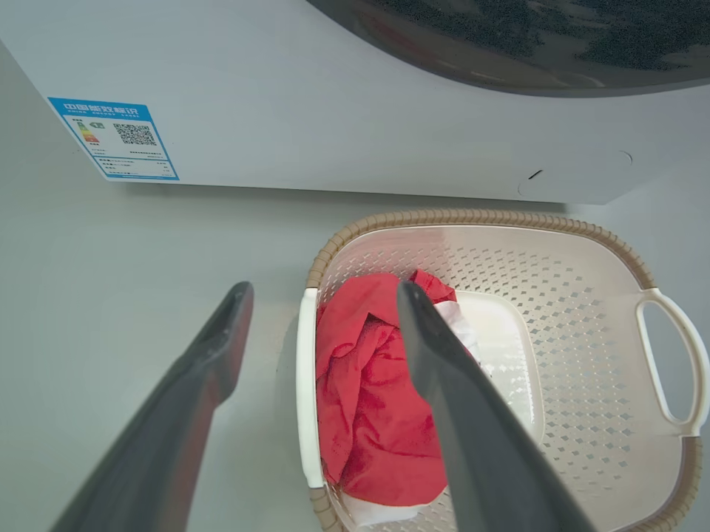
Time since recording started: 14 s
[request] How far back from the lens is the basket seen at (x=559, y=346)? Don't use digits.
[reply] Fourteen inches.
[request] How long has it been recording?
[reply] 14 seconds
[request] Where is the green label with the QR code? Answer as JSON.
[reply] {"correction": "The label with the QR code is blue and white, not green.", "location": "on the front of the white appliance, at the upper left"}
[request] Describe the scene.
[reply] A pale laundry-style basket with a tan woven-look rim sits on a plain grey-green floor, holding crumpled red fabric and a bit of white. Behind it is a white appliance with a dark rounded door and an energy label. Two dark gripper fingers reach in from the bottom of the view.
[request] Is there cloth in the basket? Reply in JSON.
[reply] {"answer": "yes"}
